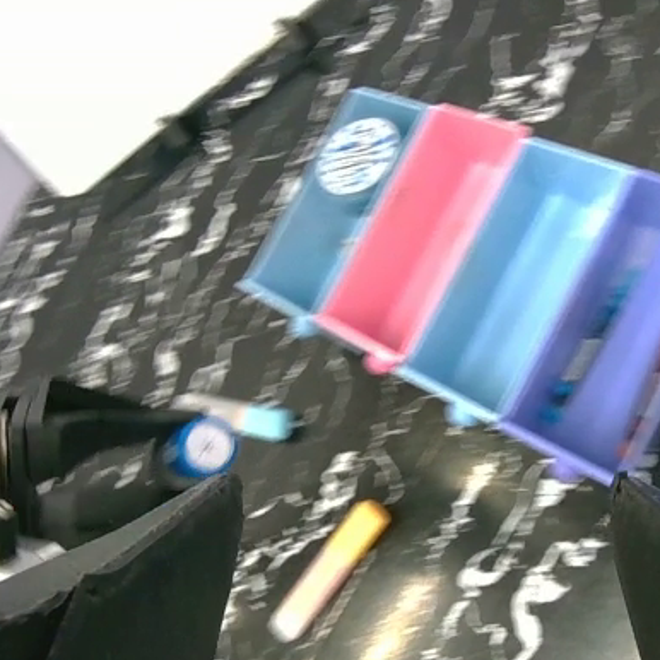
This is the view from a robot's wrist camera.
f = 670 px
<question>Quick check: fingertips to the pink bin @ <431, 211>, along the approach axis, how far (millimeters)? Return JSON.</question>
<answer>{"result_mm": 343}</answer>
